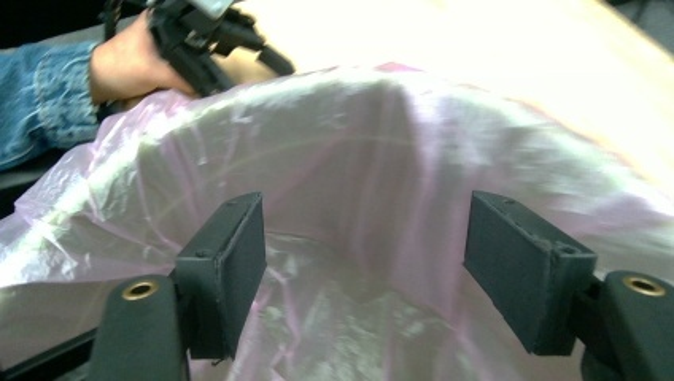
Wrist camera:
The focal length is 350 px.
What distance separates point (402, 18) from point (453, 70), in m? About 0.106 m, straight-line.
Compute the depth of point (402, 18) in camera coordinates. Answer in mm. Roughly 440 mm from the viewpoint.
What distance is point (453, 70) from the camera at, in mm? It's roughly 396 mm from the lens.
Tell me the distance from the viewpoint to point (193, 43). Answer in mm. About 311 mm.
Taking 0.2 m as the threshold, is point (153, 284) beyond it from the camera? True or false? False.
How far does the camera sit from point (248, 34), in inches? Its depth is about 13.8 in.
